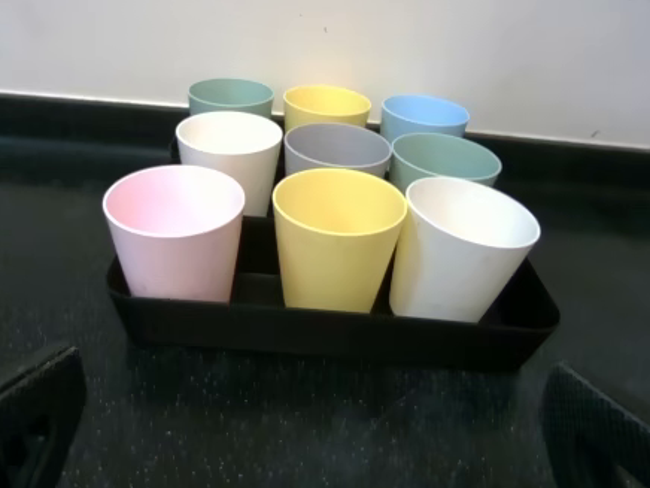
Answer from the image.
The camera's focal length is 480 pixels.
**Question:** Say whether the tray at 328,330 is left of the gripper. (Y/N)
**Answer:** N

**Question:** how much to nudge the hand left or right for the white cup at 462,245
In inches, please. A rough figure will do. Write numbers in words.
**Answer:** right three inches

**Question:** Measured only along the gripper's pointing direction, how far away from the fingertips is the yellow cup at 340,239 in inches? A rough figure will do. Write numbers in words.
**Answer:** six inches

